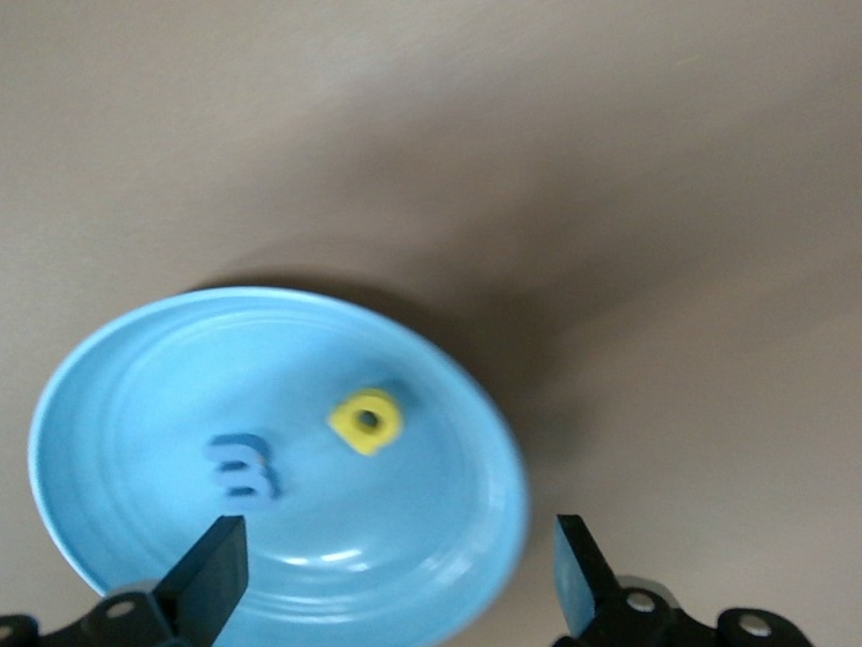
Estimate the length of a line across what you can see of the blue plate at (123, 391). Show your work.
Actual size ≈ 19.2 cm
Edges: (28, 467), (521, 467)
Size in the image = 521 - 28 = 493 px
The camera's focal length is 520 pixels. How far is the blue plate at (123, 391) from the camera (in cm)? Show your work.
Distance = focal length × actual size / size in the image = 520 × 19.2 / 493 = 20.3 cm
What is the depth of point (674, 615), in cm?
10.1
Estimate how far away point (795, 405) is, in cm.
21.9
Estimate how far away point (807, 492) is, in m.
0.237
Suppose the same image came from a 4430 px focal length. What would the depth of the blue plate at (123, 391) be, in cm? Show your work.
Distance = focal length × actual size / size in the image = 4430 × 19.2 / 493 = 172.5 cm
